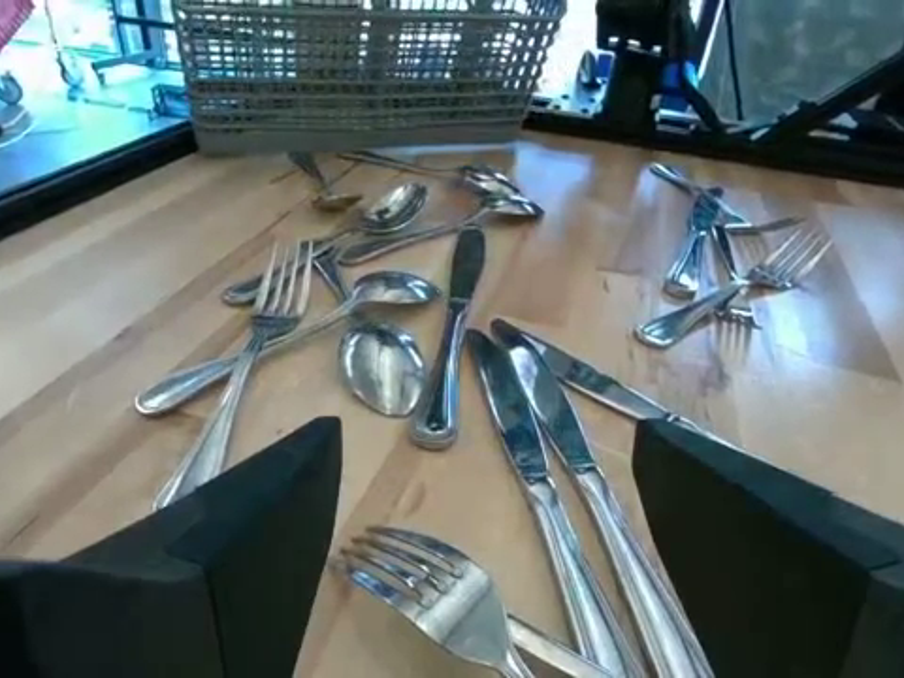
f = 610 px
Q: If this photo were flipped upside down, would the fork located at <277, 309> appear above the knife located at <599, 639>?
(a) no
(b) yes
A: a
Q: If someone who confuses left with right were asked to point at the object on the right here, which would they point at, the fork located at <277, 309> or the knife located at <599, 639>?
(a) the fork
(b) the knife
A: a
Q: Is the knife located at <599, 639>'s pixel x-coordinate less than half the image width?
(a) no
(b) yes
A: a
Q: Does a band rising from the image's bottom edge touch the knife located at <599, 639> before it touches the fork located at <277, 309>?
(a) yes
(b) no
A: a
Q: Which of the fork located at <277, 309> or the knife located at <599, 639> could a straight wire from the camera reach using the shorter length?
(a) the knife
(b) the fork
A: a
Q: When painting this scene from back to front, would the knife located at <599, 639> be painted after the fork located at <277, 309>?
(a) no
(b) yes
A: b
